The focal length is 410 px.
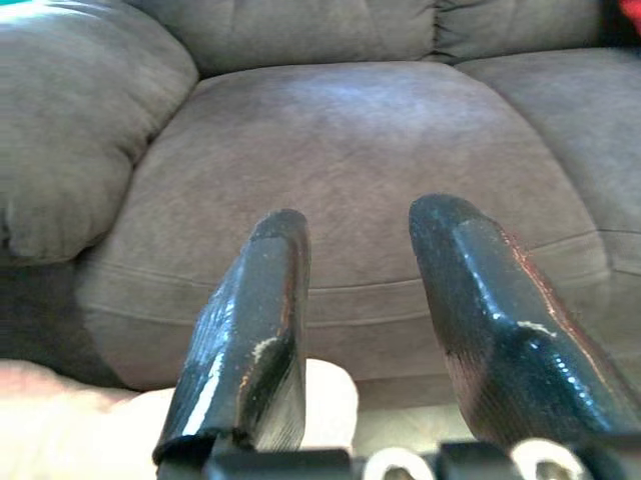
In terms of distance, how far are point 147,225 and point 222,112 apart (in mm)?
206

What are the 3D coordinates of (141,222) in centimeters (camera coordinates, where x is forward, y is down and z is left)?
(37.9, -0.8, 16.8)

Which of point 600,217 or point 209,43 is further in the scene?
point 209,43

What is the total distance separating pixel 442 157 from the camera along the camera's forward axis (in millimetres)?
420

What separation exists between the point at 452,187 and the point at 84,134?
1.153 ft

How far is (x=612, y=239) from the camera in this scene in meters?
0.393

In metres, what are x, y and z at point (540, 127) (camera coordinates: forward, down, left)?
(0.495, -0.129, -0.277)

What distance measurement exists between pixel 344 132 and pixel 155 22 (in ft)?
1.452

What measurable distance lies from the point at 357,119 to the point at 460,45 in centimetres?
43.7

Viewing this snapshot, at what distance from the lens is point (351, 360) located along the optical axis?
41.1 cm

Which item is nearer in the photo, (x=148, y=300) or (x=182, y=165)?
(x=148, y=300)

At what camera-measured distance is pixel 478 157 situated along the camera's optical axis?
0.424 metres

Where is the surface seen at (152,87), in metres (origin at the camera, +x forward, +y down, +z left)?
(0.526, -0.189, 0.218)

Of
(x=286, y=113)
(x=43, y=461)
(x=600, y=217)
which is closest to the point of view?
(x=43, y=461)

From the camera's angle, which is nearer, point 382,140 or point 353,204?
point 353,204

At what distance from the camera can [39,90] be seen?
14.16 inches

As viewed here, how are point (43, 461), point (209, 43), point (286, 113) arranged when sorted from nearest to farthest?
point (43, 461) → point (286, 113) → point (209, 43)

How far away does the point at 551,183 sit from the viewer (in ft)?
1.364

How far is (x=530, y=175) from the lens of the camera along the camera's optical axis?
16.43 inches

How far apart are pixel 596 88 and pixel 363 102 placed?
325mm

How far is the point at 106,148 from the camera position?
1.253ft

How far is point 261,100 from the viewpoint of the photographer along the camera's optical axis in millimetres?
532

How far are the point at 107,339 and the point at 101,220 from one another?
115 millimetres
